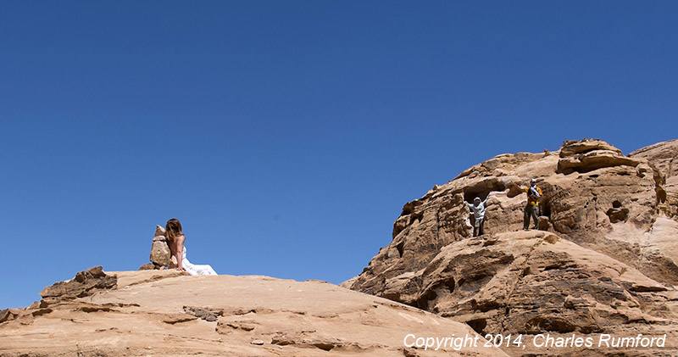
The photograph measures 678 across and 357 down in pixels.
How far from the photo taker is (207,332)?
6.93 m

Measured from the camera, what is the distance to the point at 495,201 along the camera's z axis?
23.9 meters

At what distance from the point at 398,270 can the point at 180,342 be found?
19222mm

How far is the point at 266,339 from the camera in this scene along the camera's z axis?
6.93 m

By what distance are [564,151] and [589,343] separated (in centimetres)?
1454

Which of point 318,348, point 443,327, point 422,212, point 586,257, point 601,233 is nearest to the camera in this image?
point 318,348

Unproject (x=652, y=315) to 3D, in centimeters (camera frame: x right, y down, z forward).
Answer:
(511, 222, 1004)

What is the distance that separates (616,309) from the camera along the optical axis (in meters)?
9.95

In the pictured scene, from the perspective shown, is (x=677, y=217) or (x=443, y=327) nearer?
(x=443, y=327)

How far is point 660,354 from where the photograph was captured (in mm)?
9062

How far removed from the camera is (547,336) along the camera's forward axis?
32.9 feet

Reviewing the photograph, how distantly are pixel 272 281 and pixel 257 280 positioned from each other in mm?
256

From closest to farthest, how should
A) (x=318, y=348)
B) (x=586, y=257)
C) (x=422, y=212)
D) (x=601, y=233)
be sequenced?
(x=318, y=348), (x=586, y=257), (x=601, y=233), (x=422, y=212)

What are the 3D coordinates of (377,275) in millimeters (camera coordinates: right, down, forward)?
(1658, 4153, 26500)

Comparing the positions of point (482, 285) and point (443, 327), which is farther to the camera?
point (482, 285)

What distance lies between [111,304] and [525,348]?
6.42 meters

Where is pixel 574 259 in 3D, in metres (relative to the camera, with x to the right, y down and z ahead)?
(4.28, 1.48, 11.21)

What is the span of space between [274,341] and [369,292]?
1728 centimetres

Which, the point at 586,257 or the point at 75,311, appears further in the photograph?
the point at 586,257

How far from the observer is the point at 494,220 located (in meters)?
23.2

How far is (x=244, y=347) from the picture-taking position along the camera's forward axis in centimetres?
655

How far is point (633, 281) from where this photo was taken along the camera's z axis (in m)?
10.7

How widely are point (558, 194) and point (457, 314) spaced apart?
10.9 m
